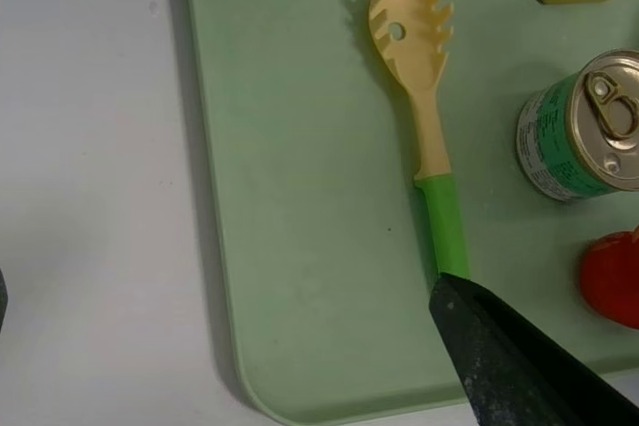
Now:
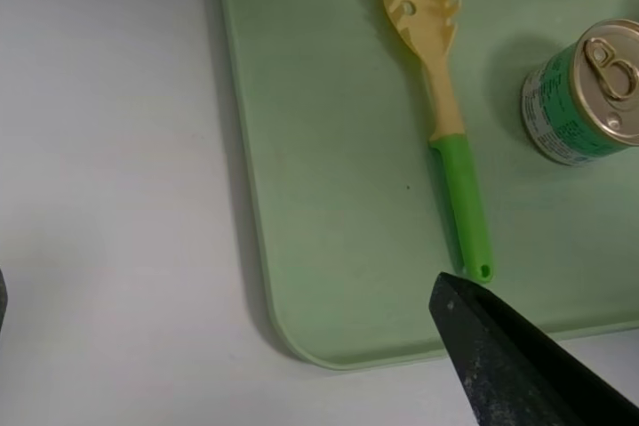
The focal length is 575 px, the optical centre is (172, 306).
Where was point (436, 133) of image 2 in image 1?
[421, 173]
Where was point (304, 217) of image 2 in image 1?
[274, 263]
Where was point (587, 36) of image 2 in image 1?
[589, 68]
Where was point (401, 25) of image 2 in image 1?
[387, 54]
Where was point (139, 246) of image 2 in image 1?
[99, 296]
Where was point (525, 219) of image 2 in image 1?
[513, 261]
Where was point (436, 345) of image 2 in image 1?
[409, 397]
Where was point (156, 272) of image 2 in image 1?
[116, 323]
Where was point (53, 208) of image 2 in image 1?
[8, 257]
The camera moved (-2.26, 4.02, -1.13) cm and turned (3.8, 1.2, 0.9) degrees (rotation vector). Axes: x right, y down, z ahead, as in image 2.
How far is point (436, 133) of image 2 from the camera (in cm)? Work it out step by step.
Same point in image 1: (421, 173)
Lens distortion: small
Without the rotation = (421, 173) rotated by (-3.8, -1.2, -0.9) degrees = (402, 210)
Disparity in y = 210 - 133 = 77 px
Pixels from centre = 210 - 306 = -96 px
Depth = (focal length * move down - pixels from centre * move ahead) / disparity = (575 * 4.02 - (-96) * (-1.13)) / 77 = (2311.5 - 108.48) / 77 = 2203.02 / 77 = 28.6 cm
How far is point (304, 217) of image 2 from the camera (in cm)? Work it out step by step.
Same point in image 1: (274, 263)
Lens distortion: small
Without the rotation = (274, 263) rotated by (-3.8, -1.2, -0.9) degrees = (261, 300)
Disparity in y = 300 - 217 = 83 px
Pixels from centre = 300 - 306 = -6 px
Depth = (focal length * move down - pixels from centre * move ahead) / disparity = (575 * 4.02 - (-6) * (-1.13)) / 83 = (2311.5 - 6.78) / 83 = 2304.72 / 83 = 27.8 cm
